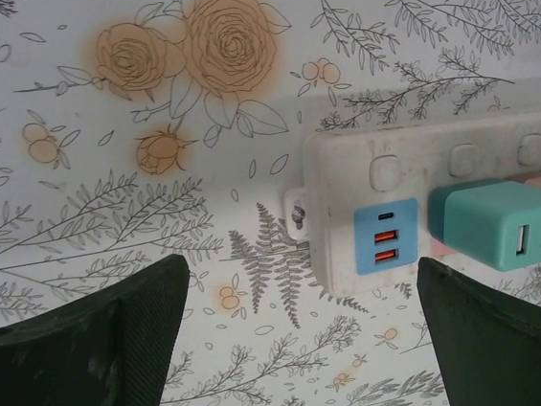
(1) Still short of the teal plug after the jaws advance 2cm straight ahead?
Solution: No
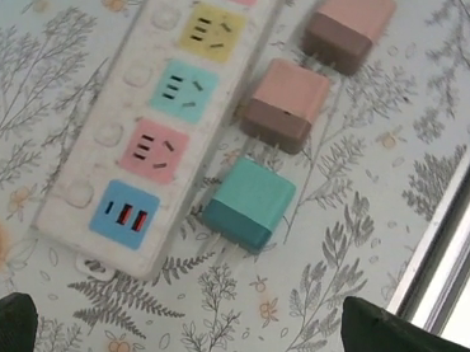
(2) Still short of the white power strip after the jaws advance 12cm straight ahead?
Solution: Yes
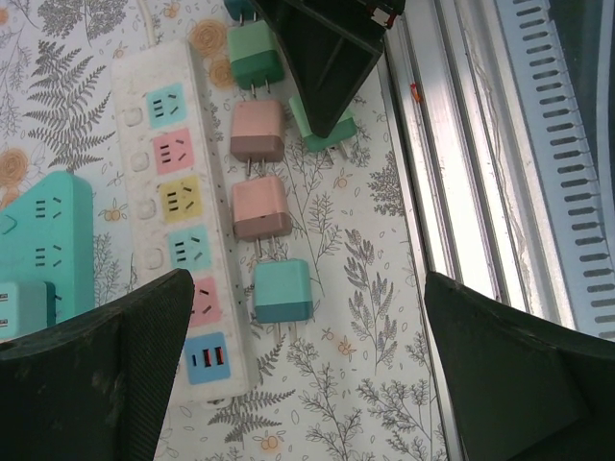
(3) Still short of the teal plug after the jaws advance 10cm straight ahead?
Solution: No
